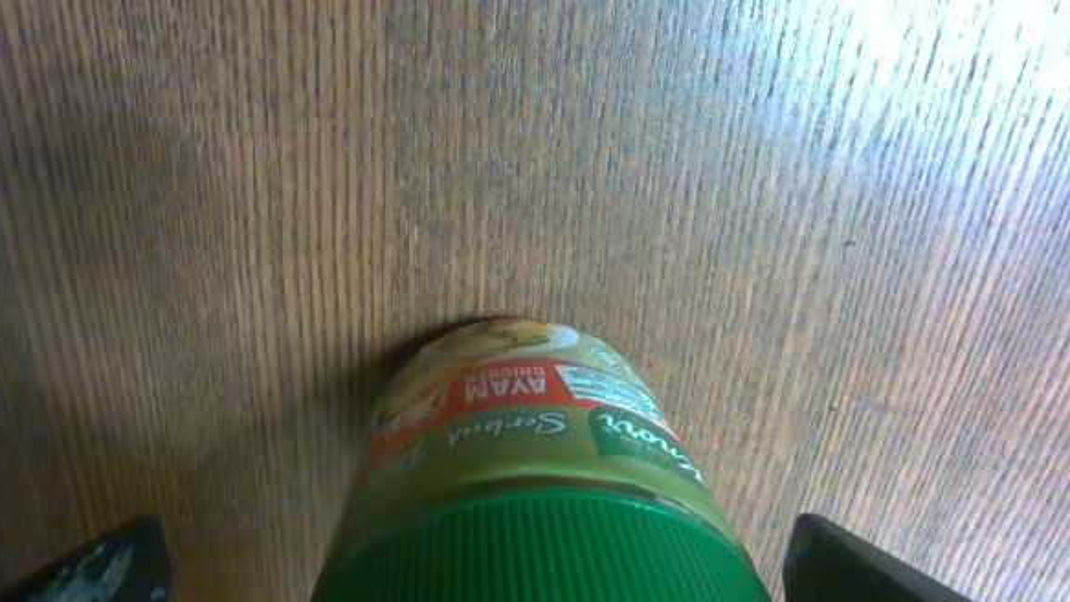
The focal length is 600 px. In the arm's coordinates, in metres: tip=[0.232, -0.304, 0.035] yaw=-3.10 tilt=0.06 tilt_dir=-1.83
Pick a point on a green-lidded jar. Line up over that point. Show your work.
Green-lidded jar: pixel (525, 413)
Spot straight below the gripper: (480, 408)
Offset right in the image ≈ 0.007 m
Offset up in the image ≈ 0.025 m
Image right, in the arm's axes = (cos(yaw), sin(yaw)) = (cos(-3.10), sin(-3.10)) = (-0.999, -0.042)
Image up, in the arm's axes = (-sin(yaw), cos(yaw)) = (0.042, -0.999)
Move = offset right × image right + offset up × image up = 0.007 × (-0.999, -0.042) + 0.025 × (0.042, -0.999) = (-0.006, -0.025) m
Goal = tip + move = (0.232, -0.304) + (-0.006, -0.025) = (0.226, -0.329) m
Distance to move = √((-0.006)² + (-0.025)²) = 0.026 m
Already lined up (within 0.02 m)? 0.026 ≥ 0.02, so no
